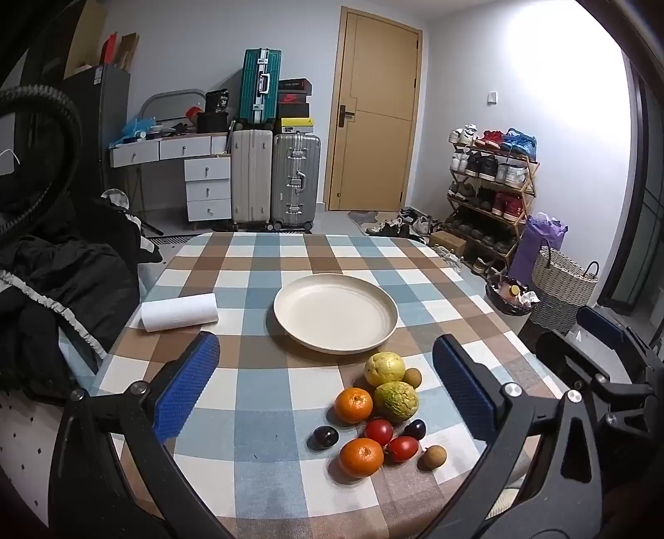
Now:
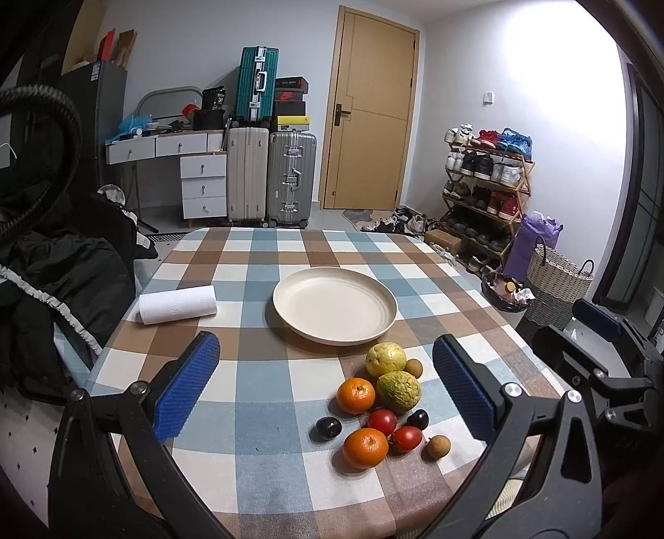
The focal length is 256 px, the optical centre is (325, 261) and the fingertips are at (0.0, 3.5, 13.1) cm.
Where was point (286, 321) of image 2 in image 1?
[286, 329]
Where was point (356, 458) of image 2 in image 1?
[351, 468]
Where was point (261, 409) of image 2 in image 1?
[260, 417]
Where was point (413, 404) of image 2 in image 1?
[411, 415]
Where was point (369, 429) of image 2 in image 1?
[365, 440]
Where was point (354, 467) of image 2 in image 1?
[349, 475]
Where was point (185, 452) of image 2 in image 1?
[186, 458]
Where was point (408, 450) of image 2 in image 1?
[404, 460]
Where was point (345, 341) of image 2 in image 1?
[345, 349]
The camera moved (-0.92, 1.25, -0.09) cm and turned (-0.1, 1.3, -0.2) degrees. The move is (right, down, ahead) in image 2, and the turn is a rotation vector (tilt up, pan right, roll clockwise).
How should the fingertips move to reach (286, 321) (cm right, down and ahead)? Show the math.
Same point in image 1: (286, 329)
Lens distortion: small
With the camera's turn undone = (286, 329) rotated by (0.1, -1.3, 0.2) degrees = (280, 329)
Parallax in y = 329 - 321 = 8 px, too small to triangulate
Depth ≈ 36.8 cm
Right of the camera ≈ -5.7 cm
Down from the camera ≈ 8.9 cm
Offset = (right, down, depth) - fingertips = (-5.7, 8.9, 36.8) - (0.0, 3.5, 13.1) = (-5.7, 5.4, 23.7) cm
Between the fingers? no
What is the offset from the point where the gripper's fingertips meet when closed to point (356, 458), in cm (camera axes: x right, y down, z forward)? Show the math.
Same point in image 1: (351, 468)
Lens distortion: large, but it has little effect on this depth
With the camera's turn undone = (351, 468) rotated by (0.1, -1.3, 0.2) degrees = (344, 467)
Parallax in x = 344 - 356 = -12 px
Pixels from centre = 344 - 325 = 19 px
Depth = (focal length * move right - pixels from centre * move ahead) / parallax = (256 * (-0.92) - 19 * (-0.09)) / (-12) = (-235.52 - (-1.71)) / (-12) = -233.81 / (-12) = 19.5 cm
Right of the camera ≈ 3.1 cm
Down from the camera ≈ 19.5 cm
Offset = (right, down, depth) - fingertips = (3.1, 19.5, 19.5) - (0.0, 3.5, 13.1) = (3.1, 16.0, 6.4) cm
Between the fingers? no
